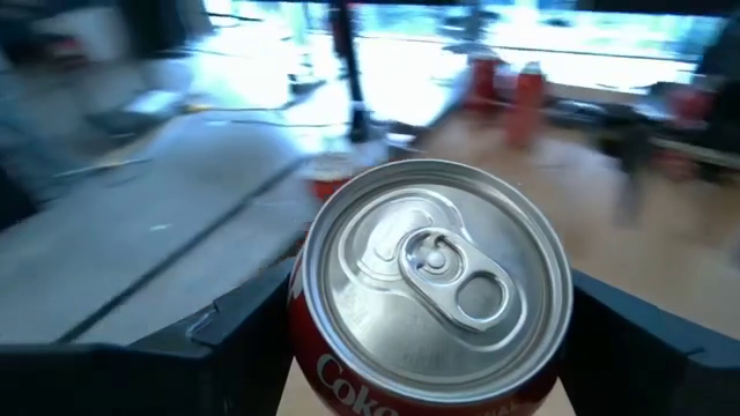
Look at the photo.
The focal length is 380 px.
The distance from the camera to point (87, 22) is 3.20 metres.
From the viewpoint of this photo, point (305, 338) is 0.08 metres away.
Of the two, point (140, 254) and point (22, 130), the farther is point (22, 130).
In this photo, of point (465, 309) and point (63, 186), the more distant one is point (63, 186).
The estimated distance from point (87, 22) to point (9, 200) is 2.01 metres.
The distance from the camera to point (9, 200) comes out to 2.04 metres.
A string stretched from point (140, 254) to point (22, 130) would measure 1.30 metres.
